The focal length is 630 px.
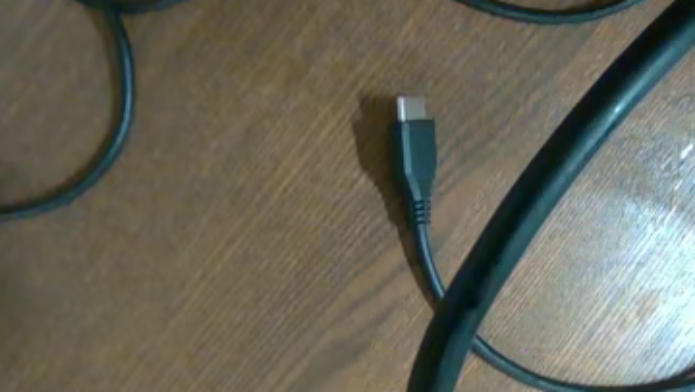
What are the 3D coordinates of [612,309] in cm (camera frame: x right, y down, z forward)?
(11.4, 4.9, 25.6)

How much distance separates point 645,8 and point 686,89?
39 mm

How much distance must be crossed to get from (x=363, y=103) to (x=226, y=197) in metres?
0.068

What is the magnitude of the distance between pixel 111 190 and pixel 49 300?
0.050 m

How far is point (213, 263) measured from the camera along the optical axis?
26.2 centimetres

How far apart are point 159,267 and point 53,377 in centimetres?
6.0

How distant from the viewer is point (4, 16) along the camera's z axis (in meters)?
0.267

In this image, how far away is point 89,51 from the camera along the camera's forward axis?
26.5 centimetres

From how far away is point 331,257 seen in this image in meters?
0.260

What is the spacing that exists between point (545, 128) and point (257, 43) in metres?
0.124

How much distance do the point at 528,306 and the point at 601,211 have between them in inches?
2.01

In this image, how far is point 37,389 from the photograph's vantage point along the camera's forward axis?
264 millimetres

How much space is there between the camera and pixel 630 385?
255 millimetres

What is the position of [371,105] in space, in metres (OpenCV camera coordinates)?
(0.011, -0.037, 0.260)

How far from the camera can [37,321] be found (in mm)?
265

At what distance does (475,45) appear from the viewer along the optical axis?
0.851 ft

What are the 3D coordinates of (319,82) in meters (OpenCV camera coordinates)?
(-0.011, -0.047, 0.262)

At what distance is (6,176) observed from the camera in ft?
0.872
